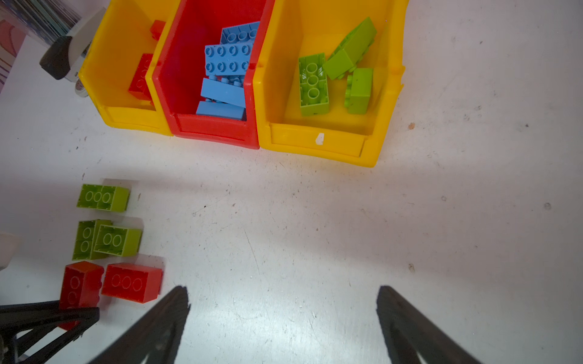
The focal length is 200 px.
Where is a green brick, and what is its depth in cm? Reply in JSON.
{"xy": [347, 56], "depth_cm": 20.2}
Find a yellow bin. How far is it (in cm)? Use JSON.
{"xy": [310, 25], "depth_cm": 25.8}
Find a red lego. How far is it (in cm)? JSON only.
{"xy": [132, 282], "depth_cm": 23.7}
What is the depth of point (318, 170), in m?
0.23
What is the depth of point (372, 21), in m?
0.23
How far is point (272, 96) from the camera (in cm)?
21.0
